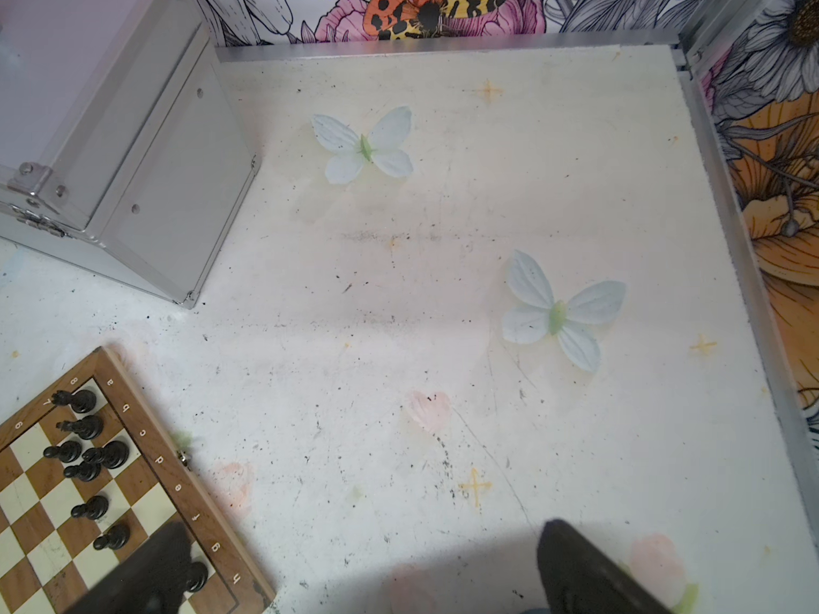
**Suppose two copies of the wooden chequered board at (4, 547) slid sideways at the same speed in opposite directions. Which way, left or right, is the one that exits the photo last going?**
Right.

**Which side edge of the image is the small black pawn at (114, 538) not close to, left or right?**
Right.

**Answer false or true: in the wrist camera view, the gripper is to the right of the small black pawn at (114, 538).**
True.

